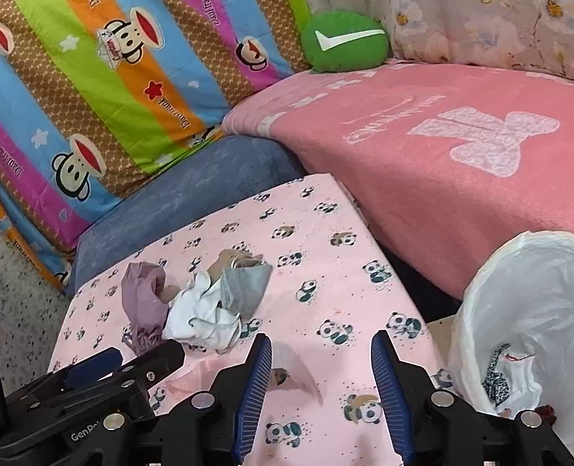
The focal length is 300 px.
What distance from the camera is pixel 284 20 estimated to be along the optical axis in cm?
102.9

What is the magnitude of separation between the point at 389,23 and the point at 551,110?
798mm

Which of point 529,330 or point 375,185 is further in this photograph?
point 375,185

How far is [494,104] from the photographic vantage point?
48.9 centimetres

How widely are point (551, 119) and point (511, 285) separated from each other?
1.276 feet

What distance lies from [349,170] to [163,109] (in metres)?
0.728

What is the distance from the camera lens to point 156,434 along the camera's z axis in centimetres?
6.5

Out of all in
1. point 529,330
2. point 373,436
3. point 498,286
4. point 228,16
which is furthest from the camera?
point 228,16

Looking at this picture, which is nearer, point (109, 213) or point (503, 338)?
point (503, 338)

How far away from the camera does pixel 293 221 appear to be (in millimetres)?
477

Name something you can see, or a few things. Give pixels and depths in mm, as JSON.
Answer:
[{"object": "lined bin", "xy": [561, 331], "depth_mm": 263}]

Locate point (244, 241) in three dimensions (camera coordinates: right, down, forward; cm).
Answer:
(-6.7, 1.3, 48.2)

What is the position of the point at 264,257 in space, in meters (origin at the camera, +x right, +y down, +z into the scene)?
(-0.032, 0.034, 0.434)

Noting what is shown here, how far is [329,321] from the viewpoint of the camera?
12.16 inches

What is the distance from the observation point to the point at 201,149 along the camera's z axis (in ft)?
3.590

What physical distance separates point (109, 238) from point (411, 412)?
0.867 m

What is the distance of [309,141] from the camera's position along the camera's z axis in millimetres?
664

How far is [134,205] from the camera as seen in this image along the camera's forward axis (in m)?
0.920
